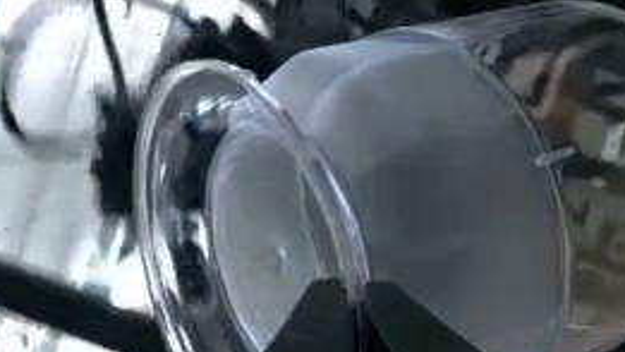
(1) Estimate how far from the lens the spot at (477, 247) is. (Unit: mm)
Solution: approx. 125 mm
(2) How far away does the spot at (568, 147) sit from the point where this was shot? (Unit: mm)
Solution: approx. 135 mm
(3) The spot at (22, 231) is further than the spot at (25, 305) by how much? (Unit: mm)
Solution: approx. 3265 mm
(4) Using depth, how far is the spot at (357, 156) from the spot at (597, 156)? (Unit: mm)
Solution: approx. 45 mm
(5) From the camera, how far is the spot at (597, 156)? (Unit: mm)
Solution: approx. 137 mm
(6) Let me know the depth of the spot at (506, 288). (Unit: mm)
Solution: approx. 127 mm
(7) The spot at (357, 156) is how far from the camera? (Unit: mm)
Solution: approx. 122 mm
